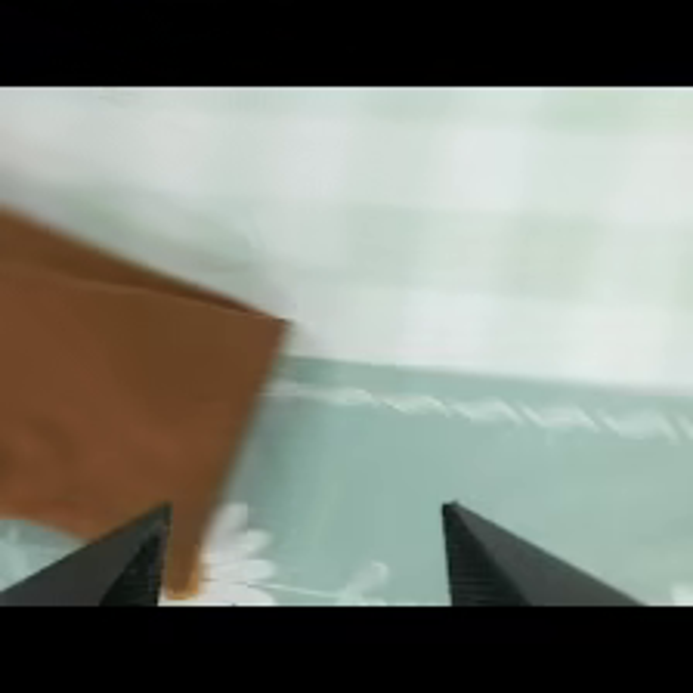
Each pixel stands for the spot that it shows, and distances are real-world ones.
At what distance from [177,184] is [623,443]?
0.848ft

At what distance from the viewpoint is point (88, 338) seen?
38.6cm

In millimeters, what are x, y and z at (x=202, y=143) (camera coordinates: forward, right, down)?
(363, -50, -124)

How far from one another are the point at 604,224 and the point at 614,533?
149 millimetres

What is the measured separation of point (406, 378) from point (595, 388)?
0.090 metres

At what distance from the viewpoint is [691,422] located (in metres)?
0.332

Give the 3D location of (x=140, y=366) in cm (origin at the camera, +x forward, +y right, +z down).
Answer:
(38.5, -8.7, -1.0)

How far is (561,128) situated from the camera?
0.319 meters

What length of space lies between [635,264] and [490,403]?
0.092 meters

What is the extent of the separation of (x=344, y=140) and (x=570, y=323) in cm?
13.9

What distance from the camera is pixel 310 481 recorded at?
386 millimetres

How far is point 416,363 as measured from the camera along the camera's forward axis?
0.359 meters

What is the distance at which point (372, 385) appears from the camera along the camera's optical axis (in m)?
0.367

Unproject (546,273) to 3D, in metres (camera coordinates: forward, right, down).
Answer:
(0.335, 0.116, -0.053)

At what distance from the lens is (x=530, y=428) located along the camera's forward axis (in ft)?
1.152

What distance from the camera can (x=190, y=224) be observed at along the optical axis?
1.228 feet

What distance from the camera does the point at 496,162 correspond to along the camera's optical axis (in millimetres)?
329

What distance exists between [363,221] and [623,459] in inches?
6.73
